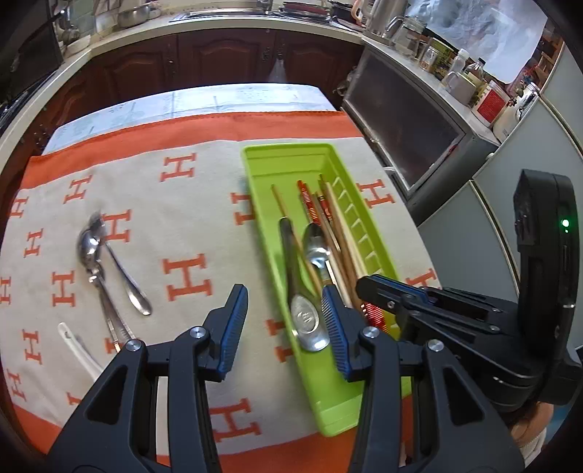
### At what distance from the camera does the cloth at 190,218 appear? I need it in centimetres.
22.3 cm.

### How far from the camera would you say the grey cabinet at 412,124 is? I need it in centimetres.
55.7 cm.

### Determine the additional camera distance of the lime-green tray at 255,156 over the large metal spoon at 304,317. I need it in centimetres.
5.3 cm.

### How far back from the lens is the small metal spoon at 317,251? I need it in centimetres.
21.6 cm.

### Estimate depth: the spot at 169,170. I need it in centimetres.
24.8 cm.

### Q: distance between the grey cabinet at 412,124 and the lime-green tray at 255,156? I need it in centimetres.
58.1 cm.

